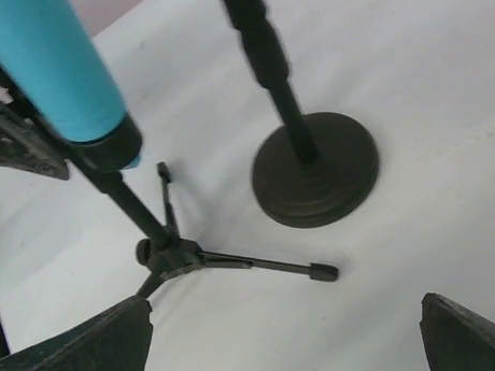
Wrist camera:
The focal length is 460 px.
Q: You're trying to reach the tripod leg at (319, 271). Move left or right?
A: right
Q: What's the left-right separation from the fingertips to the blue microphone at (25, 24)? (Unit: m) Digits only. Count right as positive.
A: -0.080
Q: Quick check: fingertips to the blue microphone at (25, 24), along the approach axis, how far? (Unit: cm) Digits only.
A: 6.2
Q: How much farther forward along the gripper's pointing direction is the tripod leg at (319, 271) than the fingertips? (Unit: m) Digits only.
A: 0.123
